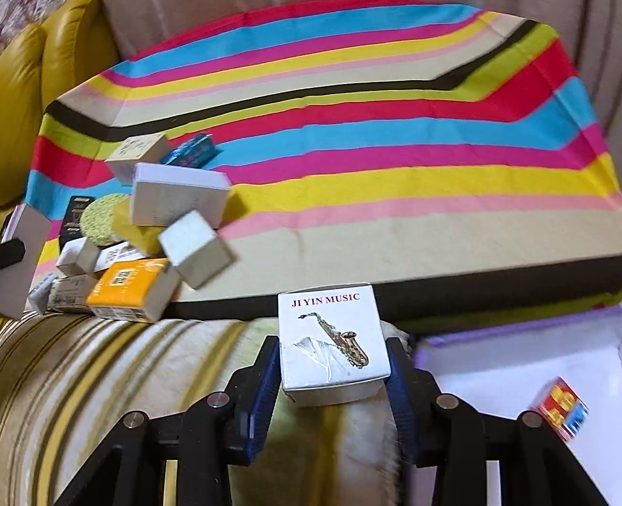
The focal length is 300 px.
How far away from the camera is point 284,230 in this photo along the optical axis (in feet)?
0.808

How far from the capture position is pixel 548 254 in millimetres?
188

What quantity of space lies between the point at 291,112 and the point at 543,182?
1.100 feet

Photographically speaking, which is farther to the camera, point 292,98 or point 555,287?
point 292,98

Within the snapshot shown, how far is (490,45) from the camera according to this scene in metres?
0.333

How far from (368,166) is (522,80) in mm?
290

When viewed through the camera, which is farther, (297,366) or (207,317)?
(207,317)

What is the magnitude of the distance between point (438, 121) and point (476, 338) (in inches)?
11.02

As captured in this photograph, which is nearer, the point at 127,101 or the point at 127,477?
the point at 127,477

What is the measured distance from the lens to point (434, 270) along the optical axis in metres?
0.200

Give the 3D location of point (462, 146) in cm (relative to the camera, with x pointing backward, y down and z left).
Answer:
(-28.7, -12.2, -16.8)

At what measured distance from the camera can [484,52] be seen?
0.341 meters

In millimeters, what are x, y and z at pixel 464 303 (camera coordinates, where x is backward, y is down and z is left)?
(-188, 36, -108)

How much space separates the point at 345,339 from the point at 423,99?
40.0cm

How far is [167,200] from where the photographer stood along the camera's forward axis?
0.217 meters

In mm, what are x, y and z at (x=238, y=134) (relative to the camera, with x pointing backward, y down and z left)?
(-372, -160, 99)

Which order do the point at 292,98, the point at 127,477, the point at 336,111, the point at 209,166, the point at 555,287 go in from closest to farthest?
the point at 127,477, the point at 555,287, the point at 209,166, the point at 336,111, the point at 292,98

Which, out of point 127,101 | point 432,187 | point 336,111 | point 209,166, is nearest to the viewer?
point 432,187

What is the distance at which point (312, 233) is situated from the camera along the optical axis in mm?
240

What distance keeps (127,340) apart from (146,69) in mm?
647

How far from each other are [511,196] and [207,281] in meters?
0.286

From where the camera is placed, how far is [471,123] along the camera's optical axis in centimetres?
31.7

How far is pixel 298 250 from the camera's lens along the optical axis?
0.231 m
